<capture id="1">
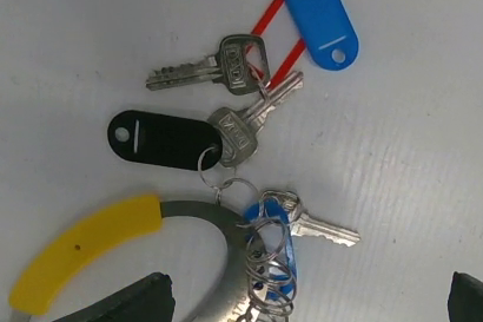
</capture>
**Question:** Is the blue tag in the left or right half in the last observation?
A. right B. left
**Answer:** A.

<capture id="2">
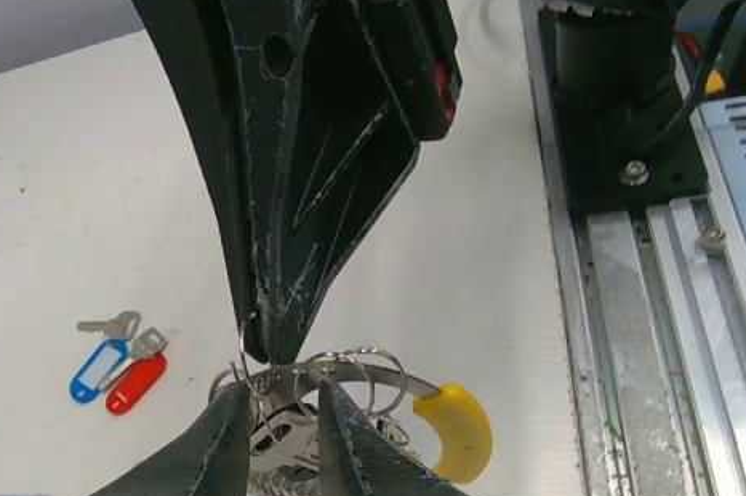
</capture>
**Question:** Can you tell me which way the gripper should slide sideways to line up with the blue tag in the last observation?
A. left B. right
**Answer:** A.

